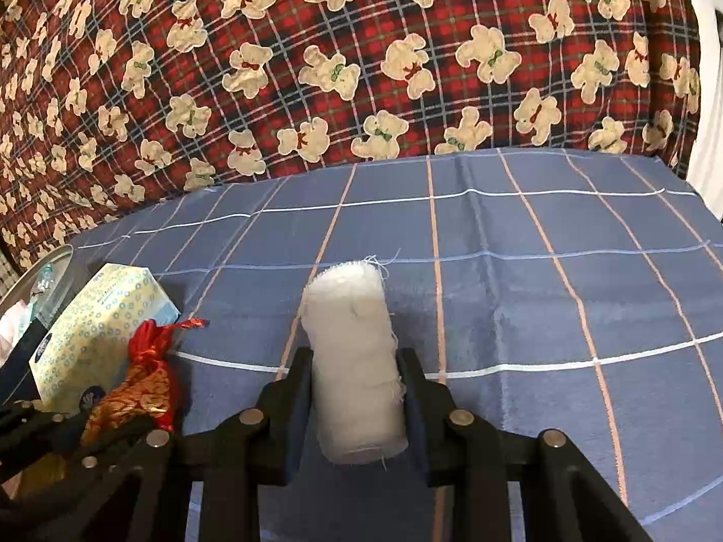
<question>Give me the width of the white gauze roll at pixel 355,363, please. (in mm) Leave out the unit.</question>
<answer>30</answer>
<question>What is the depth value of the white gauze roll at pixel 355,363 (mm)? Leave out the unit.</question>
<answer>103</answer>
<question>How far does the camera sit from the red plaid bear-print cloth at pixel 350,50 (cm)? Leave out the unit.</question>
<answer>29.0</answer>
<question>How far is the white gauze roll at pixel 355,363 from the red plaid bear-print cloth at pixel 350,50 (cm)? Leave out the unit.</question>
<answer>33.9</answer>
